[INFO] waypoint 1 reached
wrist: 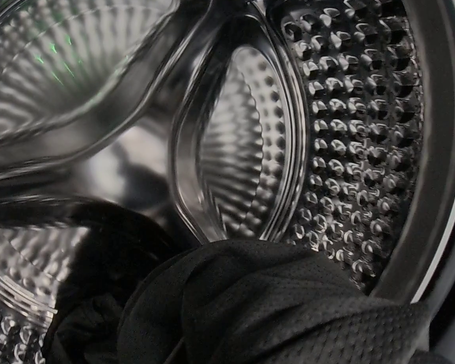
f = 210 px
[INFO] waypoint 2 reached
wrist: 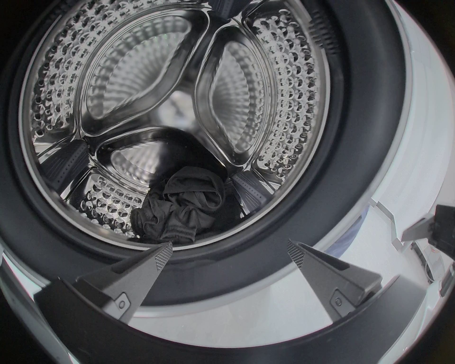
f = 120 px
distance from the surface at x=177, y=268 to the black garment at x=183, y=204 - 3.8 inches
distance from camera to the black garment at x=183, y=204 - 7.6 inches
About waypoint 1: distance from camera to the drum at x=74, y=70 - 6.0 inches
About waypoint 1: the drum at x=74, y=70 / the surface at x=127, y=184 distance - 4.9 inches
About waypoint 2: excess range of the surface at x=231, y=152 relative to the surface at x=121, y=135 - 5.3 inches
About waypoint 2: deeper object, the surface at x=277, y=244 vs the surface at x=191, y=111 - the surface at x=191, y=111
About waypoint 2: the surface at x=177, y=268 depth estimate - 5.1 inches
